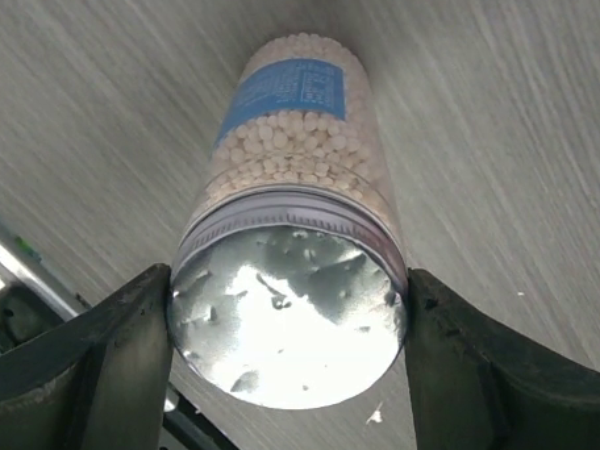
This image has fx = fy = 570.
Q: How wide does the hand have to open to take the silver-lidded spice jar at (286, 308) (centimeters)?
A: 5 centimeters
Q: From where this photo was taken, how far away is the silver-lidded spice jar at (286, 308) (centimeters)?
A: 13 centimeters
